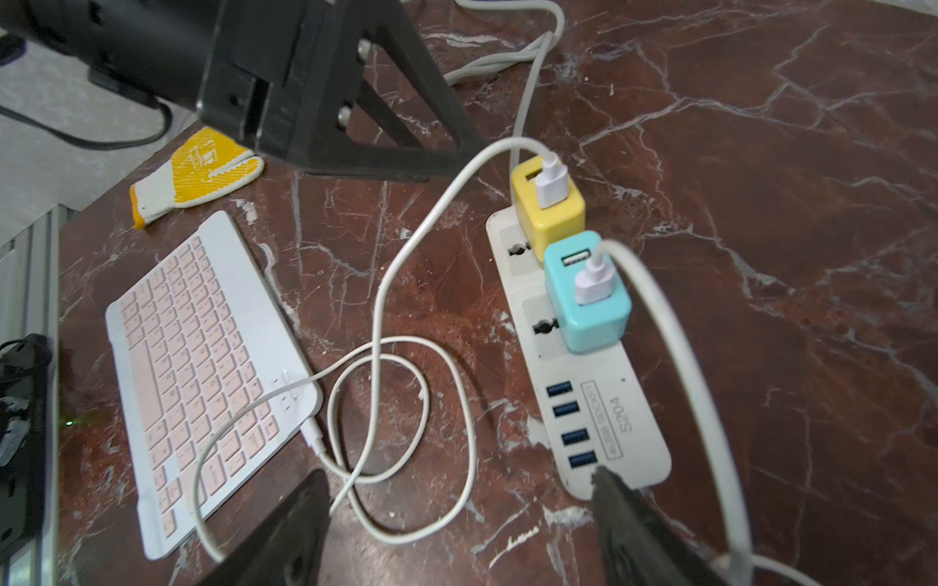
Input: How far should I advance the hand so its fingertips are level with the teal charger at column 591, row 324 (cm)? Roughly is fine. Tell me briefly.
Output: Roughly 5 cm ahead of the tips.
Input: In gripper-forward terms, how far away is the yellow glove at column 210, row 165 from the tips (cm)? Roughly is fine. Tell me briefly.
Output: 33 cm forward.
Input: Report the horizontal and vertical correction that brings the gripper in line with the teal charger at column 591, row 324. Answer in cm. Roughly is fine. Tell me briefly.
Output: That's 5 cm to the right and 2 cm up.
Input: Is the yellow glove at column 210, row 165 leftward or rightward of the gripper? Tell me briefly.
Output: It's left for the yellow glove at column 210, row 165.
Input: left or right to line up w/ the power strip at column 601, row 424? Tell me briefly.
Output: Confirmed: right.
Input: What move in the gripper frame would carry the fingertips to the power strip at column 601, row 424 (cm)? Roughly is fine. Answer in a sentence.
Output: It's 7 cm to the right, 3 cm down and 5 cm forward in the gripper's frame.
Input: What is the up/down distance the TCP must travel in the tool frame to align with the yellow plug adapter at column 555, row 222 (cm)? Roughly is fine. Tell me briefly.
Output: Move 5 cm up.
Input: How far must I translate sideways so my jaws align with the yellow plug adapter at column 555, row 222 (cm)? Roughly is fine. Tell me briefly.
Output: Close to 4 cm to the right.
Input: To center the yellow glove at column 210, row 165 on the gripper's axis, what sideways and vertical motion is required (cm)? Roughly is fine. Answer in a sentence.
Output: The gripper should go 29 cm to the left and 4 cm up.
